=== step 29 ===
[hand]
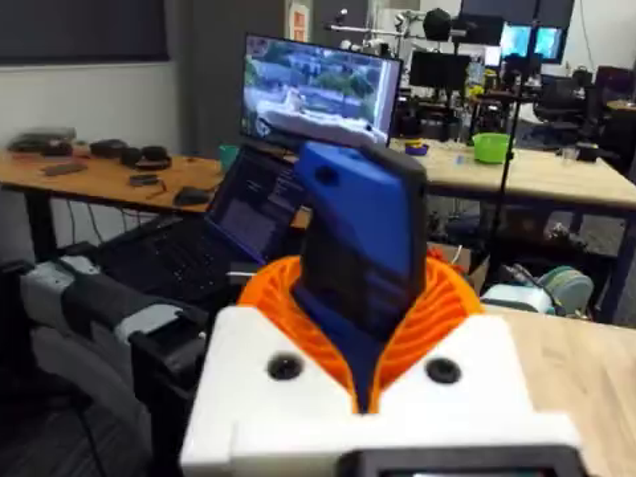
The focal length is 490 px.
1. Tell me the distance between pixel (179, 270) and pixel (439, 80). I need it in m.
About 4.13 meters apart.
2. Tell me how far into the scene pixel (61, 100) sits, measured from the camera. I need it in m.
2.43 meters, roughly.
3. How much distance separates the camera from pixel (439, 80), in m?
Roughly 4.52 meters.
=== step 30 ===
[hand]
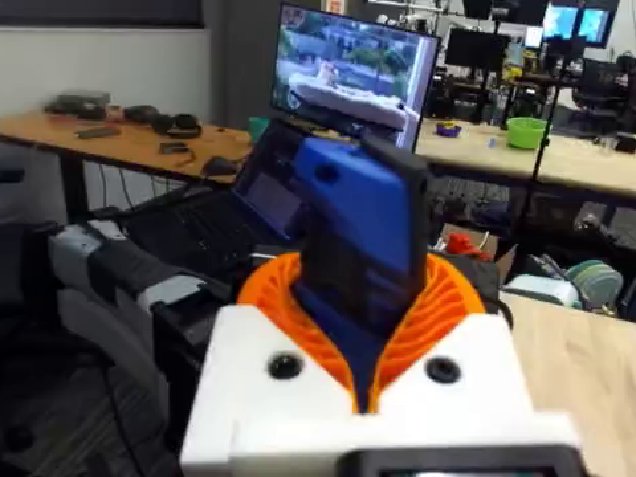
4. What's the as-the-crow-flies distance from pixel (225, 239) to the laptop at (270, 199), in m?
Straight line: 0.13 meters.
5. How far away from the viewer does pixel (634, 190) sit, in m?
The depth is 1.83 meters.
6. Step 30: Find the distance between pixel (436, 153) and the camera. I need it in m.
About 2.04 meters.
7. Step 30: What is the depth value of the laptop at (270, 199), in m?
1.02 meters, roughly.
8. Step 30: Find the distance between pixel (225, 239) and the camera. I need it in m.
It's roughly 0.98 meters from the lens.
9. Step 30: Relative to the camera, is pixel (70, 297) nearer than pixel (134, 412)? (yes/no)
Yes.
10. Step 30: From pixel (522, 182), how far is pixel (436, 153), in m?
Best guess: 0.37 meters.
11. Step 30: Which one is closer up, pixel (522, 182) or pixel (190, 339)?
Pixel (190, 339), by the look of it.
